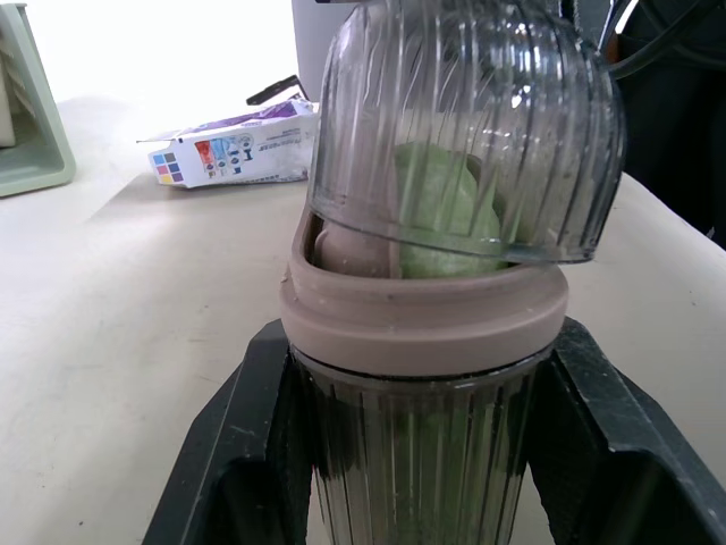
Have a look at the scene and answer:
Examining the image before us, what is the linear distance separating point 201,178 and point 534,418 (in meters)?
0.298

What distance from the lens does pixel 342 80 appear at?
0.062m

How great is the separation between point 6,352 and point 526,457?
22.0 cm

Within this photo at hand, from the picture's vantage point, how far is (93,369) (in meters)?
0.178

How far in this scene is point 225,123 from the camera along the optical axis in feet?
1.036

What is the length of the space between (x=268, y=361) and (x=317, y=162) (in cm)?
3.1

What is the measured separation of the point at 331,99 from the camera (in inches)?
2.49

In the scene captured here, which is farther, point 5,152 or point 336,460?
point 5,152

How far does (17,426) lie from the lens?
0.516 ft

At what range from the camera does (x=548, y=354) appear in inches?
2.57

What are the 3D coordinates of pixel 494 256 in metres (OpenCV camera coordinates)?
(0.017, -0.002, 0.058)

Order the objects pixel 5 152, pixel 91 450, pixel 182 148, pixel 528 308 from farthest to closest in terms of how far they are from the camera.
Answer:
1. pixel 5 152
2. pixel 182 148
3. pixel 91 450
4. pixel 528 308

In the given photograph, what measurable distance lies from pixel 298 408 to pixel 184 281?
0.175m

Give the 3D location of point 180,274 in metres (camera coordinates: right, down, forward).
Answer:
(-0.097, 0.001, 0.230)

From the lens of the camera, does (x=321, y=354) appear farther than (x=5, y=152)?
No

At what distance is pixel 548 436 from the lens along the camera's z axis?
0.067 m

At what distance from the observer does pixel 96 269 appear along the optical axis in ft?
0.801
